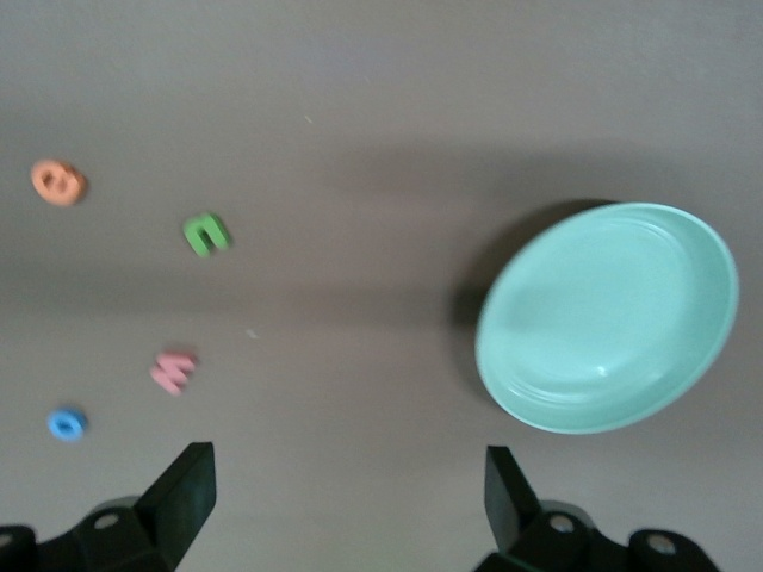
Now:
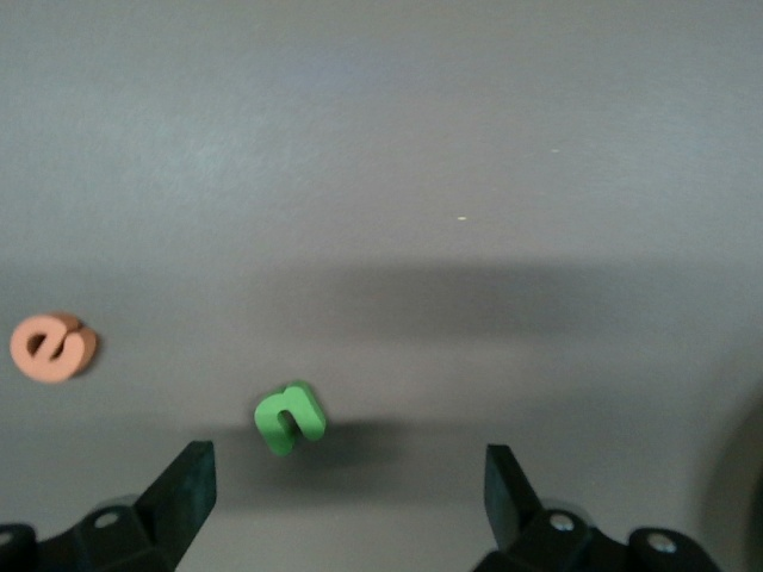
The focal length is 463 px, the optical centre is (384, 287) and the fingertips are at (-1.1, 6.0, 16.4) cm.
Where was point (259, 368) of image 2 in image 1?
[185, 204]
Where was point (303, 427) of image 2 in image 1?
[214, 240]
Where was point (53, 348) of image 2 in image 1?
[59, 184]
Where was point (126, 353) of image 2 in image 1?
[104, 190]
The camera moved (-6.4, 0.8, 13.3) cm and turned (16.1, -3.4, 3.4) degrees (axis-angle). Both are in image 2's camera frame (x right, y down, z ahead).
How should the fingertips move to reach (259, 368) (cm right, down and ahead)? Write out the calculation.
Same point in image 1: (185, 204)
Lens distortion: small
Corrected for the turn = (185, 204) rotated by (-16.1, 3.4, -3.4) degrees = (218, 346)
Disparity in x = 218 - 259 = -41 px
Pixels from centre = 218 - 384 = -166 px
Depth = (focal length * move right - pixels from centre * move ahead) / disparity = (463 * (-6.4) - (-166) * 13.3) / (-41) = (-2963.2 - (-2207.8)) / (-41) = -755.4 / (-41) = 18.4 cm
Right of the camera = (x - centre x) * depth / focal length = (259 - 384) * 18.4 / 463 = -5.0 cm
Down from the camera = (y - centre y) * depth / focal length = (368 - 287) * 18.4 / 463 = 3.2 cm
Offset = (right, down, depth) - fingertips = (-5.0, 3.2, 18.4) - (-1.1, 6.0, 16.4) = (-3.9, -2.8, 2.0) cm
Between the fingers? no
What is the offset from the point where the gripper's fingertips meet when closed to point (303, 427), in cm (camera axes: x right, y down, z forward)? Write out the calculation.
Same point in image 1: (214, 240)
Lens distortion: small
Corrected for the turn = (214, 240) rotated by (-16.1, 3.4, -3.4) degrees = (244, 380)
Disparity in x = 244 - 303 = -59 px
Pixels from centre = 244 - 384 = -140 px
Depth = (focal length * move right - pixels from centre * move ahead) / disparity = (463 * (-6.4) - (-140) * 13.3) / (-59) = (-2963.2 - (-1862)) / (-59) = -1101.2 / (-59) = 18.7 cm
Right of the camera = (x - centre x) * depth / focal length = (303 - 384) * 18.7 / 463 = -3.3 cm
Down from the camera = (y - centre y) * depth / focal length = (427 - 287) * 18.7 / 463 = 5.7 cm
Offset = (right, down, depth) - fingertips = (-3.3, 5.7, 18.7) - (-1.1, 6.0, 16.4) = (-2.2, -0.3, 2.3) cm
Between the fingers? no
